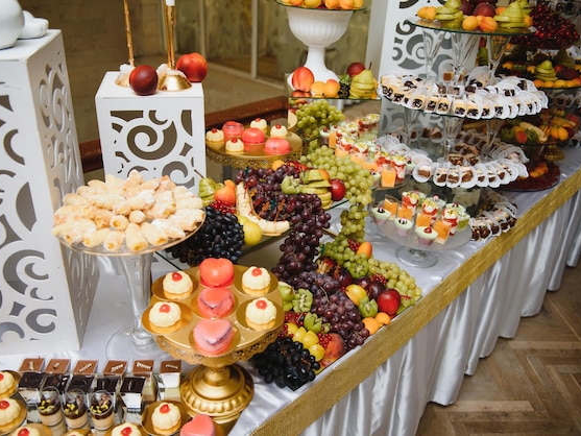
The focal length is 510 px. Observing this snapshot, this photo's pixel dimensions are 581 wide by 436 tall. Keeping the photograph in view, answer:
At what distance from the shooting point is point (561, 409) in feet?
7.10

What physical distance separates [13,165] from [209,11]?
595 cm

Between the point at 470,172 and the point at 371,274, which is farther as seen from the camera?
the point at 470,172

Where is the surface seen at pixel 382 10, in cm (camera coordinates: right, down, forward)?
(42, -94, 232)

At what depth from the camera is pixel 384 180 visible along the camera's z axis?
5.61 ft

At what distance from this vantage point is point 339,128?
180 cm

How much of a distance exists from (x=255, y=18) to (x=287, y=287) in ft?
17.1

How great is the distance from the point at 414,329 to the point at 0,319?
1.10m

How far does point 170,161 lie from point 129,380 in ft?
1.89

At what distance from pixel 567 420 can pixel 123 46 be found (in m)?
5.93

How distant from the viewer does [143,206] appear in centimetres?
101

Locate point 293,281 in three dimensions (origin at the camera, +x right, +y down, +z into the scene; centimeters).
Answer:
(1, 16, 128)

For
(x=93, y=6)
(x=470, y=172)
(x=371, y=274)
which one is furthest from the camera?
(x=93, y=6)

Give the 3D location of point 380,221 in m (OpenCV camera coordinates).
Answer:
(0.30, 0.01, 1.69)

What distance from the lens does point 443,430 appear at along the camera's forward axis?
202 centimetres

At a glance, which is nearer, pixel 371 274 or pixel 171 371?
pixel 171 371

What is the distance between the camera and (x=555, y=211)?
240 centimetres

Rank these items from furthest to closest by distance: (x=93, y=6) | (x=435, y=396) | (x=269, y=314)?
(x=93, y=6) → (x=435, y=396) → (x=269, y=314)

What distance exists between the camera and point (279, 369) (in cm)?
112

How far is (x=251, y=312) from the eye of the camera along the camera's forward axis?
3.09ft

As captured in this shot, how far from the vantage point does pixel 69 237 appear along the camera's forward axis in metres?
0.93

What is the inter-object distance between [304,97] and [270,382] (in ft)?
3.38

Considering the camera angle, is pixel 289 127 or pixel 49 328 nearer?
pixel 49 328
